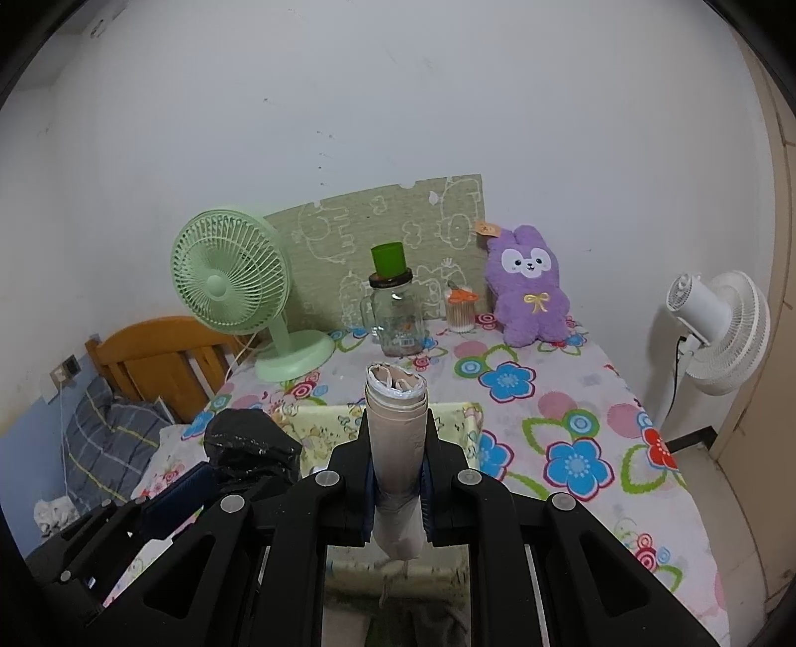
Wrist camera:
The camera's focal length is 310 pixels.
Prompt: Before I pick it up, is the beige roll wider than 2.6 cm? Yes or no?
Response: No.

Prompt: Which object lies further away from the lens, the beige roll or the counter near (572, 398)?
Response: counter

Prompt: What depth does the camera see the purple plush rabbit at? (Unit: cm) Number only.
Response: 46.5

